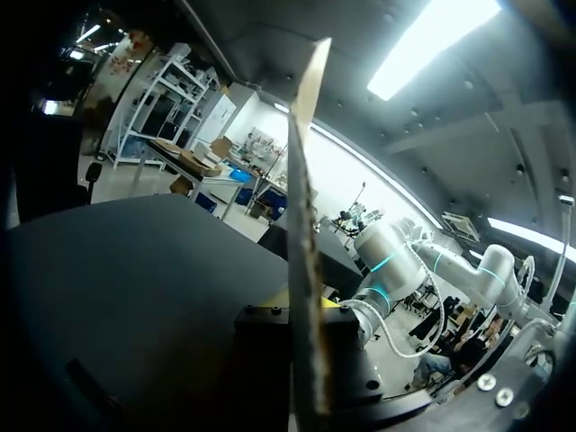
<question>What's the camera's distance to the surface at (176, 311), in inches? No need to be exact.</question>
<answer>~10 inches.</answer>
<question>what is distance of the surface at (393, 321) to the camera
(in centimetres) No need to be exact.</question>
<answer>~273 centimetres.</answer>
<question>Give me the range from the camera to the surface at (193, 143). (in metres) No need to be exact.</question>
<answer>~3.03 metres.</answer>
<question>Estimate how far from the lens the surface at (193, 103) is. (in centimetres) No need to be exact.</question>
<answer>~241 centimetres.</answer>
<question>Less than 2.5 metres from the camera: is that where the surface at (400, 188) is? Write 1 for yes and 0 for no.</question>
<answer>0</answer>
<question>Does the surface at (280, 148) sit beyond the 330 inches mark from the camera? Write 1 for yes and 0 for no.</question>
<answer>0</answer>
